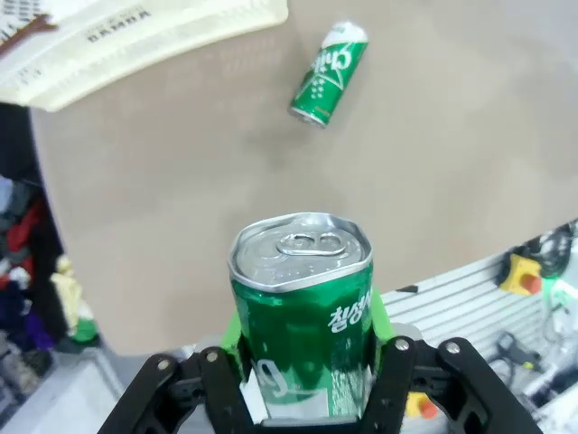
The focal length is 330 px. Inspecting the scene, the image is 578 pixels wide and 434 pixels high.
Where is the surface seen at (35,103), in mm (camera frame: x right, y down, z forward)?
(-343, -160, 323)

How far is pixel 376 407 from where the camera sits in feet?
0.25

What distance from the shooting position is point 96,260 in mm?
436

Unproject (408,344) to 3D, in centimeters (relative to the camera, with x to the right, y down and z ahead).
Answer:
(4.0, 4.2, 10.2)

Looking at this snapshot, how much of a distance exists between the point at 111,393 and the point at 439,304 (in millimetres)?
1712

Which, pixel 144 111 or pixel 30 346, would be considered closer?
pixel 144 111

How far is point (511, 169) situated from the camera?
0.43 meters

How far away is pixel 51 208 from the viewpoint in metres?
0.42

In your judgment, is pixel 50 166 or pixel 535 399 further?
pixel 535 399

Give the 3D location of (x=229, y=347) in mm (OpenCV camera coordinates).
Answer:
(-22, 45, 111)

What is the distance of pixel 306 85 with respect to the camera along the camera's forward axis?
1.186ft

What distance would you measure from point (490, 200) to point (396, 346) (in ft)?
1.45

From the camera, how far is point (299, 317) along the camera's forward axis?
103 mm

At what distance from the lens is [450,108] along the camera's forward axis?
0.41 m

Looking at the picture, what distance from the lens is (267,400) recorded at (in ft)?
0.41

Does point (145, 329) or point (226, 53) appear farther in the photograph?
point (145, 329)

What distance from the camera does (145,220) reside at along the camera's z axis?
1.404ft

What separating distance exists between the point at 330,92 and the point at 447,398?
1.122ft

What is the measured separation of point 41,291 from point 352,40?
1.47m

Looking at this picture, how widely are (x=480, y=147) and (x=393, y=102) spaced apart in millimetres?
154

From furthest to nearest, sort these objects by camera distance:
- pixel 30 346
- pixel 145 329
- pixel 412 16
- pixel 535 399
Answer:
pixel 30 346
pixel 535 399
pixel 145 329
pixel 412 16

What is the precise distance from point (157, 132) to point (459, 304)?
654mm

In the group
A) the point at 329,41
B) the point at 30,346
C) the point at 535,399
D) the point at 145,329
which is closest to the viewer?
the point at 329,41
